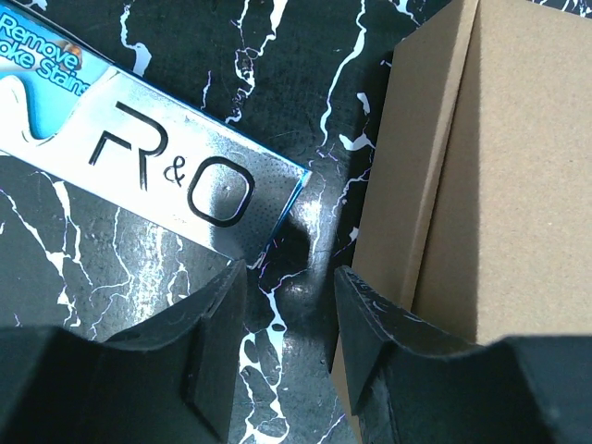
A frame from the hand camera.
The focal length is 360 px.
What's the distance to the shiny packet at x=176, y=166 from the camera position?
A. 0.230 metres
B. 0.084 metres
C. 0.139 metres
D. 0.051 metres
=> C
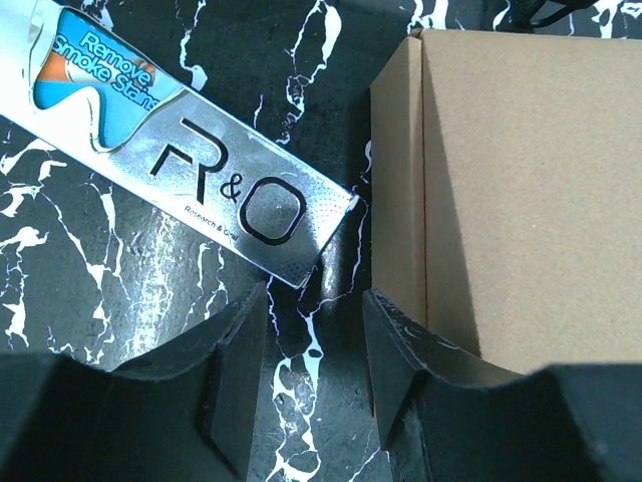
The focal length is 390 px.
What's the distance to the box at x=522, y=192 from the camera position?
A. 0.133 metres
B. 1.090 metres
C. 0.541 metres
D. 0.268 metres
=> A
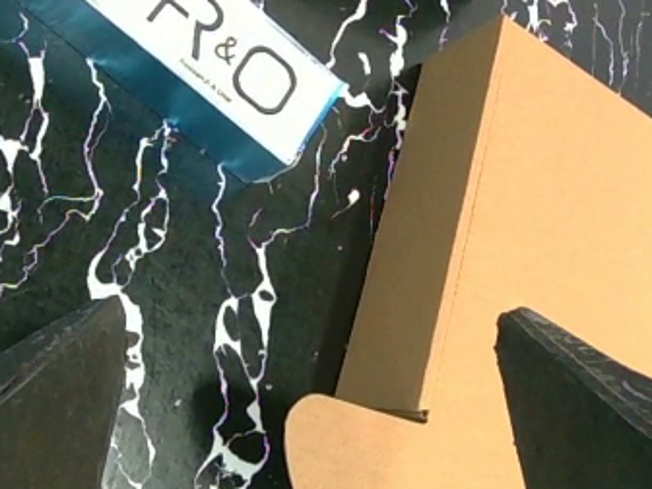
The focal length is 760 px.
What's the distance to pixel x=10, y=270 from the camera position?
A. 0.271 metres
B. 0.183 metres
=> A
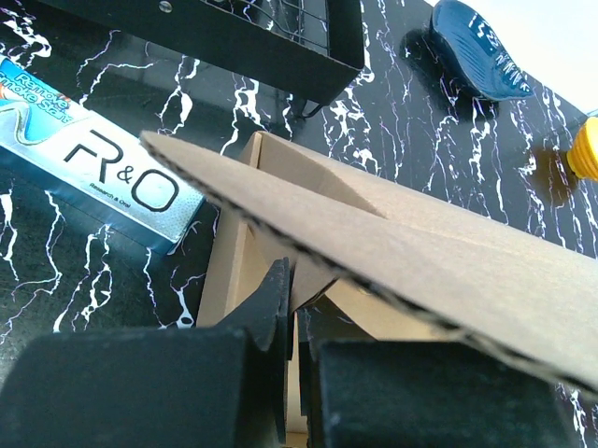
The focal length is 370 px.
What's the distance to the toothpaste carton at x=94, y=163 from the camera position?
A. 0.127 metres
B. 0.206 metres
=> B
